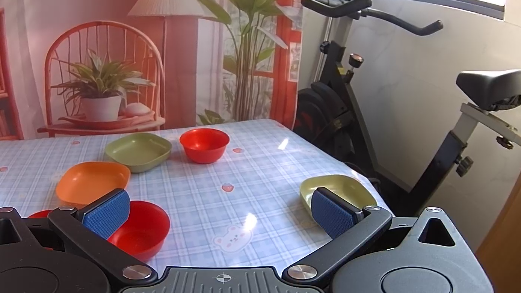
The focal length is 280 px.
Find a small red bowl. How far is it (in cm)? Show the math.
Location: (198, 139)
Edges: (182, 145), (226, 145)
Size in the image = 226 − 182 = 44 px
Physical size ≈ 10.6 cm
Depth = focal length × physical size ÷ size in the image = 280 × 10.6 ÷ 44 = 67.5 cm
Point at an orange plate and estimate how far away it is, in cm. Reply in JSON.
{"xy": [86, 181], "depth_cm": 54.4}
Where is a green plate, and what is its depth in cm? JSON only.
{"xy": [142, 150], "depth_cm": 68.1}
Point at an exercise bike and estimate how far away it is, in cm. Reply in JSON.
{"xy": [330, 120], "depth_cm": 101.8}
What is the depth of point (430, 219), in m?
0.071
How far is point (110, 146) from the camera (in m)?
0.650
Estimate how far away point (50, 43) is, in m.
0.748
